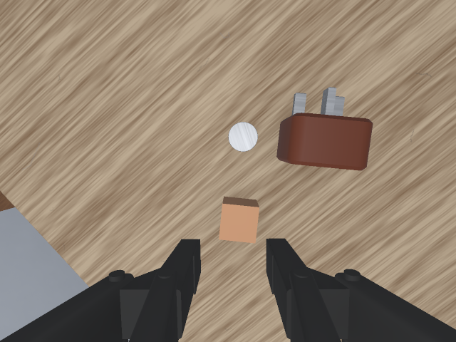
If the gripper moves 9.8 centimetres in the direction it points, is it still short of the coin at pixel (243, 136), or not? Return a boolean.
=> false
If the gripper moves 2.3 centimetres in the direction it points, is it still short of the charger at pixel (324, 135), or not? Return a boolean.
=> false
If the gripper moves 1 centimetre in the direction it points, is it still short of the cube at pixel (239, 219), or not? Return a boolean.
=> true
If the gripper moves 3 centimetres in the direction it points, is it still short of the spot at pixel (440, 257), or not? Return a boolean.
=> true
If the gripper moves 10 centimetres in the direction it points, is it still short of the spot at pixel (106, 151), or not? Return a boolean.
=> false
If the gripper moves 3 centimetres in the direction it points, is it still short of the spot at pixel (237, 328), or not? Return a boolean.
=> true
